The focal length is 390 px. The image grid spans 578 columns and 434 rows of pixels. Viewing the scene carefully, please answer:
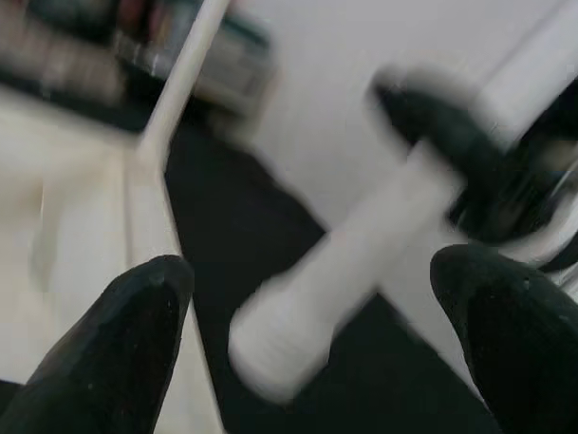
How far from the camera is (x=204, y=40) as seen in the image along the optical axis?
0.595 meters

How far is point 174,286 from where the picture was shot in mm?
87

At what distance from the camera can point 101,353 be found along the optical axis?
64mm

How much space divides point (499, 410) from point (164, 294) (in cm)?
7.0

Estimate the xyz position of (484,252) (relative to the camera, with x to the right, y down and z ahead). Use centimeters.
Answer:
(4.4, 0.8, 8.8)

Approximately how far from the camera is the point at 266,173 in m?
0.989

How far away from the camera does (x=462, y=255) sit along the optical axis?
0.092 meters

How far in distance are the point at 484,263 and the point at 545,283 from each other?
0.043ft

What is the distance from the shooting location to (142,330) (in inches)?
2.84

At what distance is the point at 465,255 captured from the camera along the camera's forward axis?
9.1cm

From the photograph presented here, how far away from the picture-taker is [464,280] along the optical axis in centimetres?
8.7

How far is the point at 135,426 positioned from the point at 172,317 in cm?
2.3

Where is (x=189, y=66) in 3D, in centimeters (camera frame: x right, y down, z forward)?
(-15.4, -23.3, 60.6)

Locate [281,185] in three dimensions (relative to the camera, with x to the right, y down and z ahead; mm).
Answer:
(-17, -78, 968)

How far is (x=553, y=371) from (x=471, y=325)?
2.1 centimetres

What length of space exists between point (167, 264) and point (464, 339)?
2.72 inches

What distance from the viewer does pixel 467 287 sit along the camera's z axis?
0.281 ft
